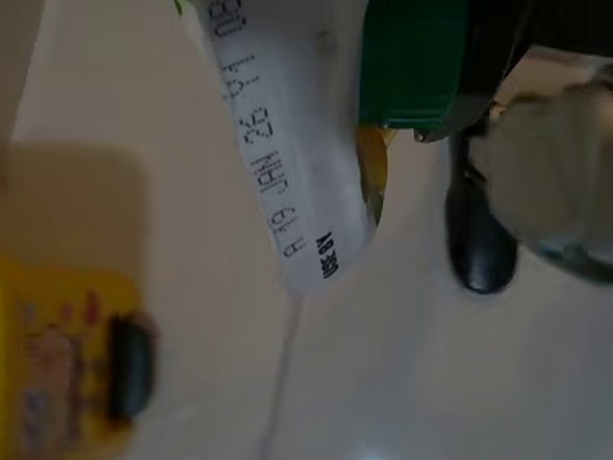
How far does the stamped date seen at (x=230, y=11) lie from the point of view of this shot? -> 72 millimeters
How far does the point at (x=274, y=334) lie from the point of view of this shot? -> 624 millimeters
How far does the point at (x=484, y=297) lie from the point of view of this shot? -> 603 millimeters
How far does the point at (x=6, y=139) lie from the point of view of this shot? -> 618 millimeters
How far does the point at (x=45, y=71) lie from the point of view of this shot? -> 614 millimeters
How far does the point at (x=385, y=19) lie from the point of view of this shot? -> 72 millimeters
